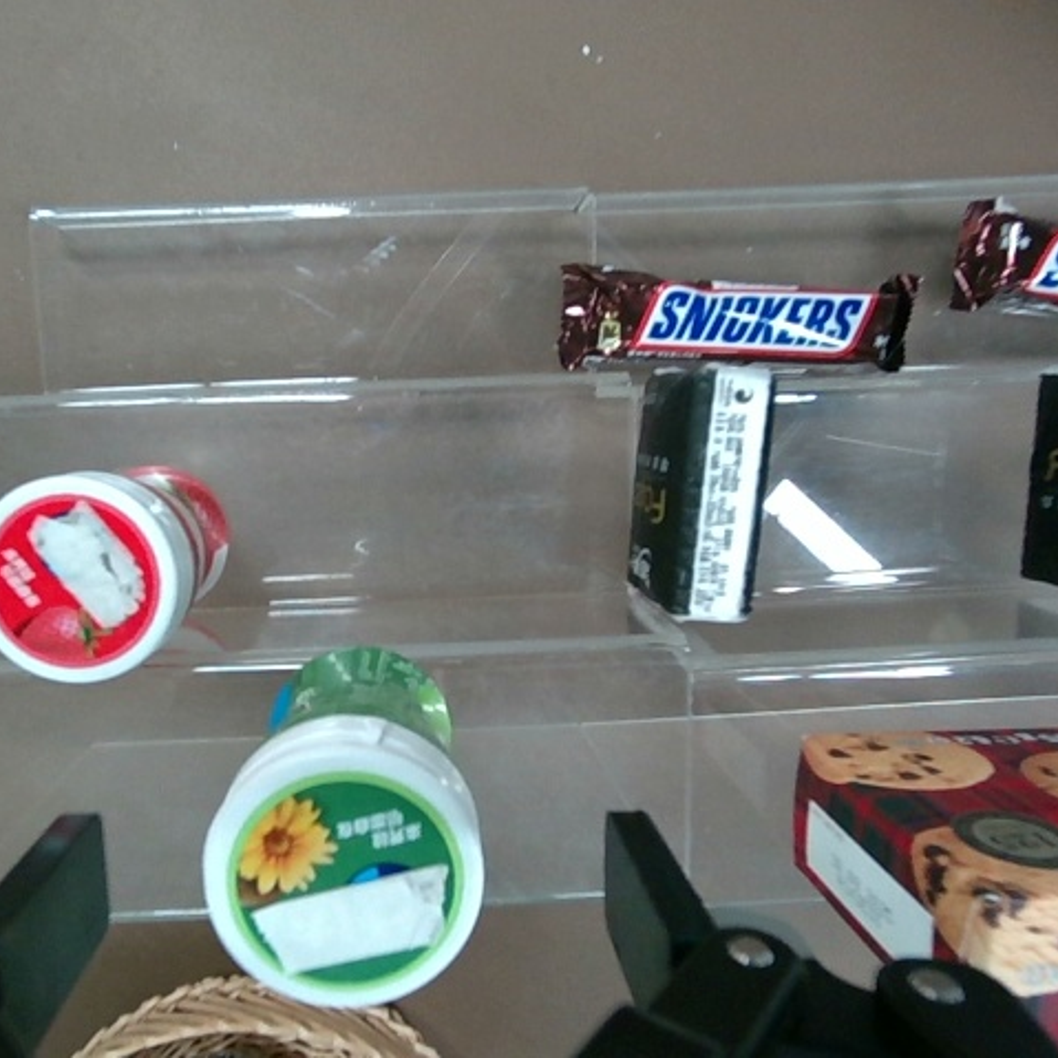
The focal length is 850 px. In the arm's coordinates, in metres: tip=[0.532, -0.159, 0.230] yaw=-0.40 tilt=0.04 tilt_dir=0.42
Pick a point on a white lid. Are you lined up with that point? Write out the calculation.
White lid: at (80, 617)
Where the gripper would land: (360, 805)
Offset right in the picture ~ -0.075 m
Offset up in the picture ~ 0.025 m
Picture right, in the arm's axes = (cos(yaw), sin(yaw)) = (cos(-0.40), sin(-0.40)) = (0.921, -0.389)
Picture up, in the arm's axes = (-sin(yaw), cos(yaw)) = (0.389, 0.921)
Move = offset right * picture right + offset up * picture up = -0.075 * (0.921, -0.389) + 0.025 * (0.389, 0.921) = (-0.059, 0.052) m
Goal = tip + move = (0.532, -0.159) + (-0.059, 0.052) = (0.473, -0.107) m
Length of the move = sqrt((-0.059)**2 + 0.052**2) = 0.079 m
Lined up (within 0.02 m)? 0.079 >= 0.02, so no
